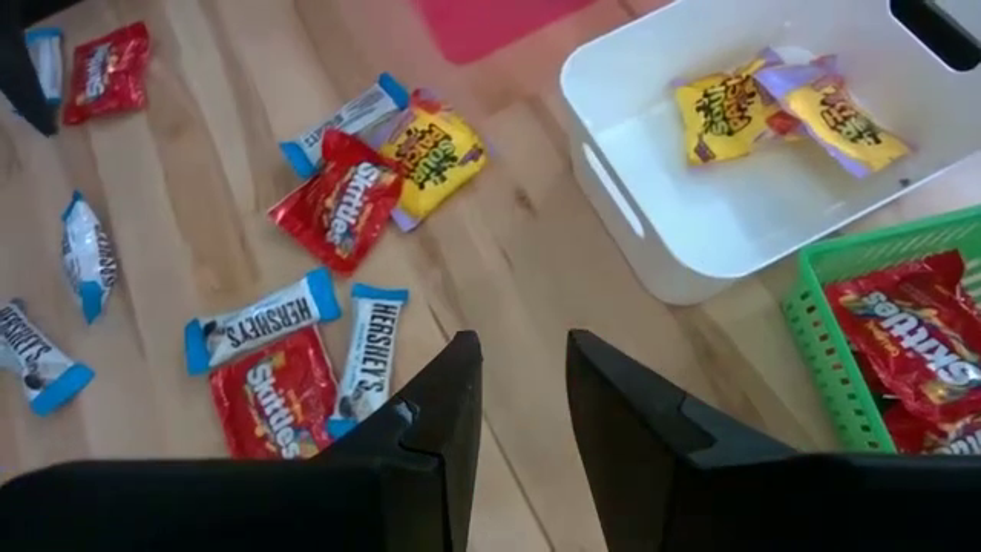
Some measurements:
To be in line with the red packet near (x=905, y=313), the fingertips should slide 0.194 m right.
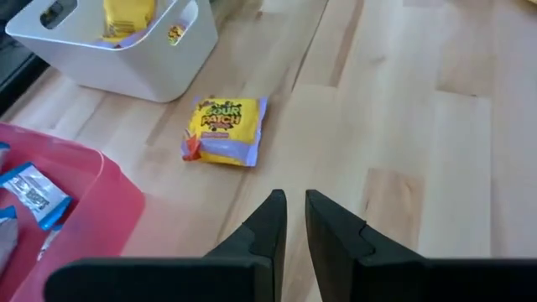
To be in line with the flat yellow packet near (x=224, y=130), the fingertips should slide 0.053 m left.
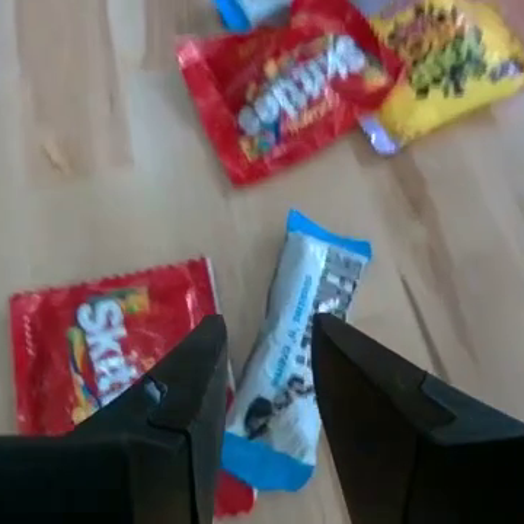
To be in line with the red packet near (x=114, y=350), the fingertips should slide 0.050 m left.
